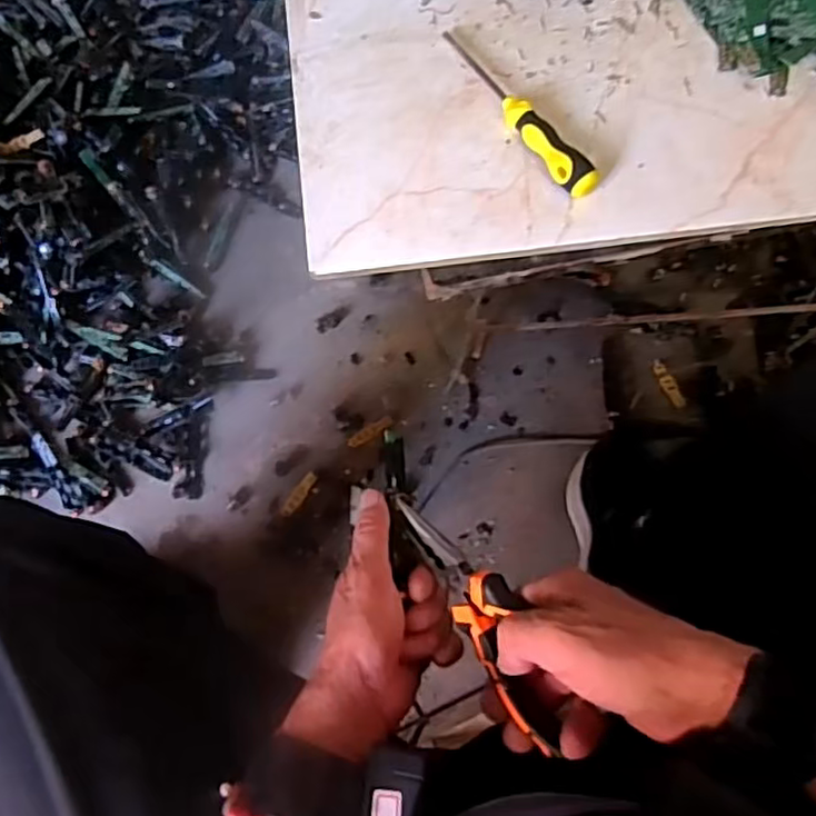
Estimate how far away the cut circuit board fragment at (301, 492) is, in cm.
89.4
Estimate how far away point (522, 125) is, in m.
0.478
